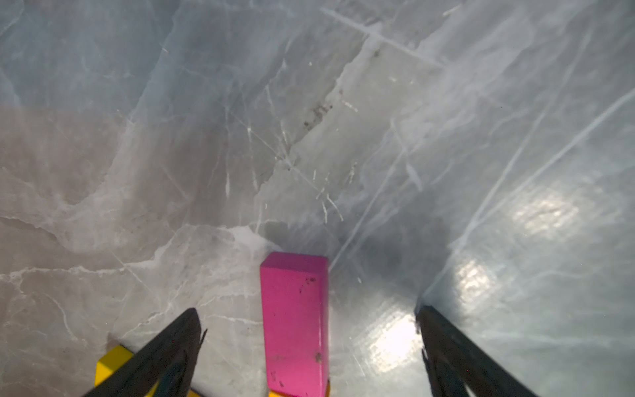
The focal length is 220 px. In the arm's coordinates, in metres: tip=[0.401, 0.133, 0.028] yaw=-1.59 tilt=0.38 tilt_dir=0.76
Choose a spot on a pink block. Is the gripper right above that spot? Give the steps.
Pink block: at (294, 276)
Going straight down, the gripper lands at: (313, 317)
Error right in the picture ≈ -0.008 m
Error up in the picture ≈ 0.017 m
Picture right, in the arm's axes = (cos(yaw), sin(yaw)) = (cos(-1.59), sin(-1.59)) = (-0.019, -1.000)
Picture up, in the arm's axes = (-sin(yaw), cos(yaw)) = (1.000, -0.019)
Move = error right × picture right + error up × picture up = -0.008 × (-0.019, -1.000) + 0.017 × (1.000, -0.019) = (0.017, 0.008) m
Target = tip + move = (0.401, 0.133) + (0.017, 0.008) = (0.418, 0.141) m
Length of the move = √(0.017² + 0.008²) = 0.019 m
Lined up (within 0.02 m)? 0.019 < 0.02, so yes
